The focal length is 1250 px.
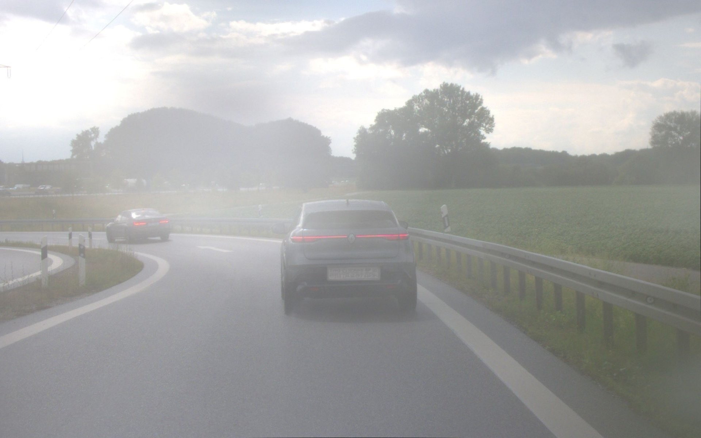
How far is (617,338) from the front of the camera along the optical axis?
1263 centimetres

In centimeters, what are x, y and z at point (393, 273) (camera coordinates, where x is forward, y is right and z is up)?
(1545, 56, -73)

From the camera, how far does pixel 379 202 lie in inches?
607

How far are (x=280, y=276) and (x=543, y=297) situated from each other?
4.81 metres

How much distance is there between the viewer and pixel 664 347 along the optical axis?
11831 mm

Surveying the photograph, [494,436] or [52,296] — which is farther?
[52,296]

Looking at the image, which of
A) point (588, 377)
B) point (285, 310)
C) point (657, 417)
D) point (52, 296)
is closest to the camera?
point (657, 417)

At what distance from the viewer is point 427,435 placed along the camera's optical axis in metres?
8.03

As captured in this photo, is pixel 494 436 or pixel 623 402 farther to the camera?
pixel 623 402

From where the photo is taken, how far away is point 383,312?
15.4 meters

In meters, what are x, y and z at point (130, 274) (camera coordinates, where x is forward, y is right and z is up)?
(27.31, -4.75, -1.30)

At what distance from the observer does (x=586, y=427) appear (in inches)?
325

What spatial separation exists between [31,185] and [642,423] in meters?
18.7

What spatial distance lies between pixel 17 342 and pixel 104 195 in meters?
12.0

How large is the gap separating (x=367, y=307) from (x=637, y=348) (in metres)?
3.79

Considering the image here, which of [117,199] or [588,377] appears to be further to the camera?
[117,199]

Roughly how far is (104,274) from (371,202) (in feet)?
37.7

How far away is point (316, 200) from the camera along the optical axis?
1546cm

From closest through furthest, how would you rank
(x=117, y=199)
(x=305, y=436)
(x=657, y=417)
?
(x=305, y=436)
(x=657, y=417)
(x=117, y=199)

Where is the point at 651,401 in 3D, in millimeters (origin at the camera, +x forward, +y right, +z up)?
(9354, 2270, -1389)

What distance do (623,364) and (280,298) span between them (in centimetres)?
544

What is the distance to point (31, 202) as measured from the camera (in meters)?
25.0

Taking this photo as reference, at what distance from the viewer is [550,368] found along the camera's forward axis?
35.7ft
